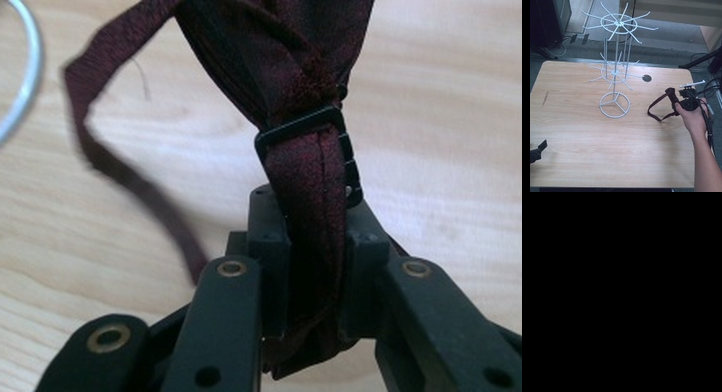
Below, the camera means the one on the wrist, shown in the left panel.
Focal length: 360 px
Question: Determine whether point x=224, y=239 is located at a distance greater than 100 mm from the camera. Format: JSON
Answer: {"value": true}

Question: Depth check: which is nearer the camera, point x=502, y=302 or point x=116, y=301? Format: JSON
Answer: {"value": "point x=502, y=302"}

Question: Which is closer to the camera if you compare point x=14, y=35 and point x=330, y=273? Format: JSON
Answer: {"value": "point x=330, y=273"}

Question: How far away does point x=105, y=233 sit from the point where this was shot? In mm, please. Format: JSON
Answer: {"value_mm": 198}

Question: Estimate how far from the lens point x=437, y=134 is. In mm, please. Format: JSON
Answer: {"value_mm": 183}

Question: Estimate how far point x=14, y=35 lies from point x=437, y=134 in the physical scene. In mm, please. Format: JSON
Answer: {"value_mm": 263}

